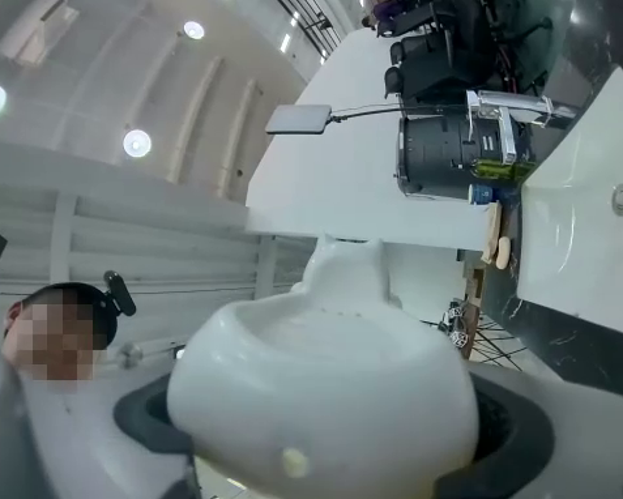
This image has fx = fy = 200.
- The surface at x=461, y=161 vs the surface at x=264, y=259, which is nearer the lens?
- The surface at x=461, y=161
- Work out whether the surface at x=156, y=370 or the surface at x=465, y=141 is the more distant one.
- The surface at x=156, y=370
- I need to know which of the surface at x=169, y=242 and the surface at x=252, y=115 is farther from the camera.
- The surface at x=252, y=115
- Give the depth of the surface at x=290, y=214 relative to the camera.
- 166 cm
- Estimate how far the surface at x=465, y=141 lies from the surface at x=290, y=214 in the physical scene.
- 144 cm
